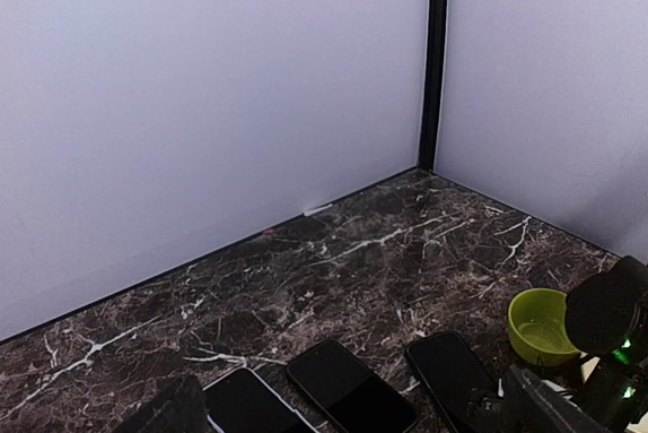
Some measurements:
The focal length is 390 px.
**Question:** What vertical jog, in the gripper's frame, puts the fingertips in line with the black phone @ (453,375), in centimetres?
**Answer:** Down by 25.7 centimetres.

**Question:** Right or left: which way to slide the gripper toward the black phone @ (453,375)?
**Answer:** Right.

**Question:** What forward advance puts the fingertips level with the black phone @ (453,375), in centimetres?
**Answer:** Roughly 21.3 centimetres.

